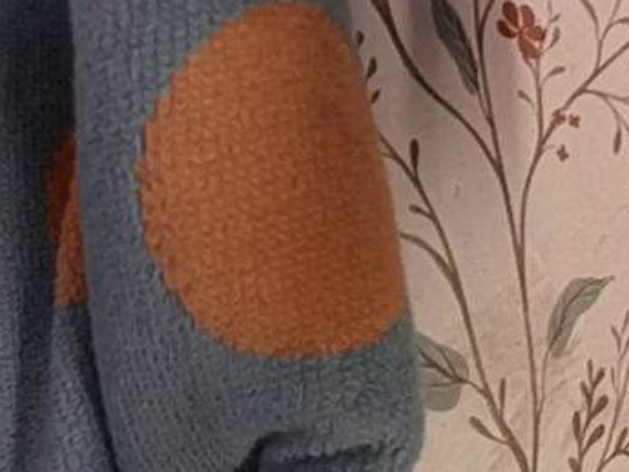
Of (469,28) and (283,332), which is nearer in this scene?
(283,332)

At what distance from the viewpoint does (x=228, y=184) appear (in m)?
0.070

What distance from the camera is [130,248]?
0.073 meters

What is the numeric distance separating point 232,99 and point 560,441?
0.371 feet

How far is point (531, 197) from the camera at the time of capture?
140mm

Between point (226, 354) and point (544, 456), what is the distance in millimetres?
95

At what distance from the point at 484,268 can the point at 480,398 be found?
1.13 inches

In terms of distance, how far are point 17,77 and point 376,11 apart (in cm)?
8.2

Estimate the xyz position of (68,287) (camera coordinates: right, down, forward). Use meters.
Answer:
(-0.037, 0.008, 0.089)

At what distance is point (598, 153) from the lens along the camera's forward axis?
148 mm

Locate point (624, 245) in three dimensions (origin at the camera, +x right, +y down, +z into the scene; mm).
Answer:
(80, 3, 147)

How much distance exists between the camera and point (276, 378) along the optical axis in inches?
2.82

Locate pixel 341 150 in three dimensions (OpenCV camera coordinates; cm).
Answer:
(0.3, -1.0, 7.6)

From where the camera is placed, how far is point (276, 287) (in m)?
0.071

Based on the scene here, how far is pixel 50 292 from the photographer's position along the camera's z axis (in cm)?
9.0

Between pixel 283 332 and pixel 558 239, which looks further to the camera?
pixel 558 239

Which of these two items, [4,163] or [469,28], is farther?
[469,28]

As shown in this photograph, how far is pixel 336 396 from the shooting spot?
7.2cm

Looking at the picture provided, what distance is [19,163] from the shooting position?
91 millimetres

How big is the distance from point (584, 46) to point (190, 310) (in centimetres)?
13.4

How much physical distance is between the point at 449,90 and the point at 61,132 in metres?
0.087
